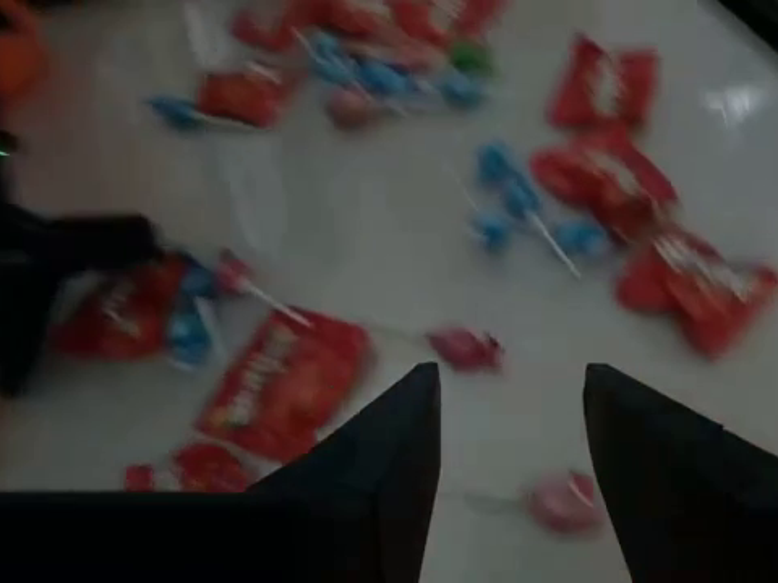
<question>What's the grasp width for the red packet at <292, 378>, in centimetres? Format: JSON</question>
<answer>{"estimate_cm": 8.1}</answer>
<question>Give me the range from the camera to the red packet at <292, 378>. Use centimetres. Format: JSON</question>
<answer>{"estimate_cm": 28.2}</answer>
